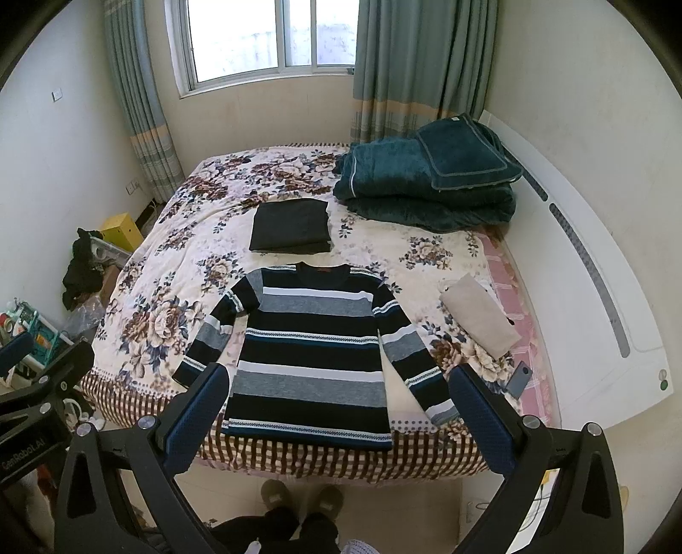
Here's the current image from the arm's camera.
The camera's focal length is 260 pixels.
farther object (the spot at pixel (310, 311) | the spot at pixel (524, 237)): the spot at pixel (524, 237)
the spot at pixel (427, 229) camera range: 113.3 centimeters
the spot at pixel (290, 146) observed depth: 157.2 centimeters
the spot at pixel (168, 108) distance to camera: 139.4 centimeters
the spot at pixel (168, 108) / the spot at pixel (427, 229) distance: 219.8 centimeters
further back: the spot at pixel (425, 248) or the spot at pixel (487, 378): the spot at pixel (425, 248)
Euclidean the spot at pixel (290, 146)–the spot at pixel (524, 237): 153.1 centimeters
